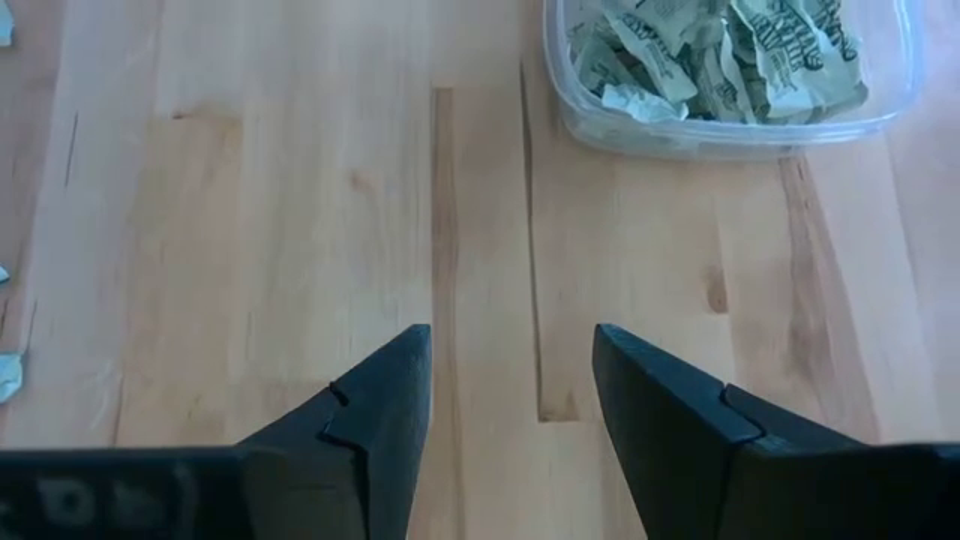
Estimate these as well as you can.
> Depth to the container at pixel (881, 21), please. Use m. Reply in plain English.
The distance between the lens and the container is 0.243m.
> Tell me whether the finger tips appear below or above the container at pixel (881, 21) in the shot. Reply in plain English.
In the shot, the finger tips are below the container at pixel (881, 21).
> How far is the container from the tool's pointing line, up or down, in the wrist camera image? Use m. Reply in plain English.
Aligning the fingers with the container, as seen in the wrist camera, takes a vertical move of 0.086m up.
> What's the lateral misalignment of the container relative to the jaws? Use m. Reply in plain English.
Centering the tool tip on the container calls for a sideways translation of 0.191m to the right.
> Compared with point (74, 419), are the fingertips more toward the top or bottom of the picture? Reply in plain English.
The fingertips are closer to the top edge than point (74, 419).
